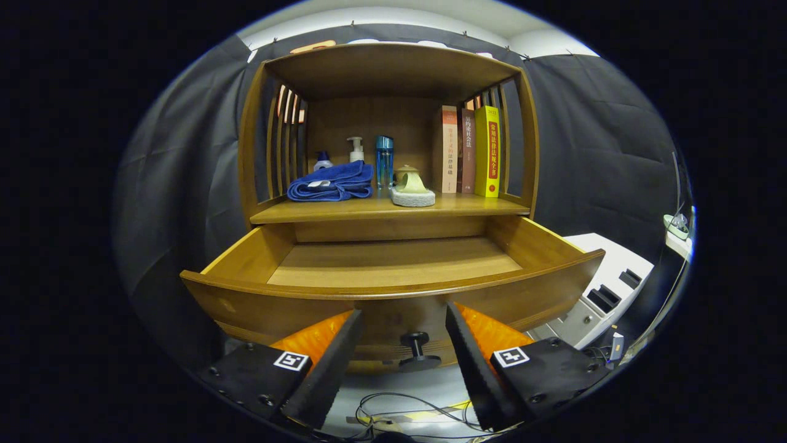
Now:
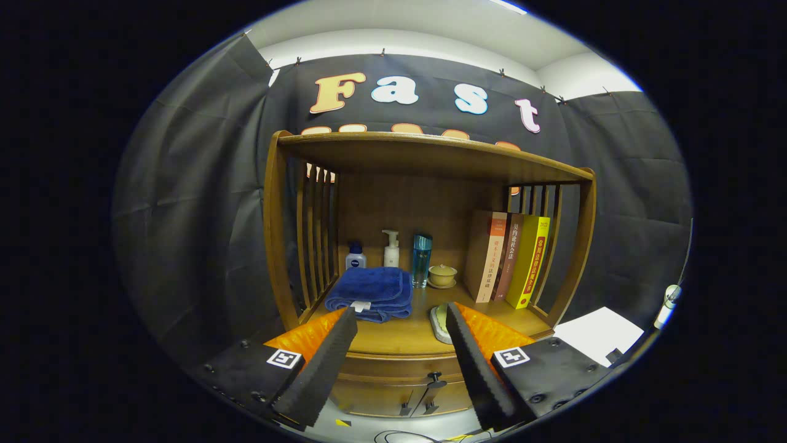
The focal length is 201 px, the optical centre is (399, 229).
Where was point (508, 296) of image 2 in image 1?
[476, 187]
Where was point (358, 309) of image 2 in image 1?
[317, 183]
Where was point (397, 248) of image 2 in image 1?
[361, 152]
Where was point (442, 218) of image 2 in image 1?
[402, 127]
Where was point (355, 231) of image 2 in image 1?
[322, 142]
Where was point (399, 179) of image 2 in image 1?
[360, 99]
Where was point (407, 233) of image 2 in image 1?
[371, 140]
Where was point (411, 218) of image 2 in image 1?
[373, 128]
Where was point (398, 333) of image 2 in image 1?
[356, 204]
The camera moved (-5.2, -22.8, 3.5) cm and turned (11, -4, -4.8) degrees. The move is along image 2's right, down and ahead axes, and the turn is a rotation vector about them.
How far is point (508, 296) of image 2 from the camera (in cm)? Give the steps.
Same point in image 1: (476, 187)
Lens distortion: too large to triangulate
Estimated depth ≈ 47.0 cm
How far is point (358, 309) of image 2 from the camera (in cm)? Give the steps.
Same point in image 1: (317, 183)
Lens distortion: too large to triangulate
Estimated depth ≈ 37.1 cm
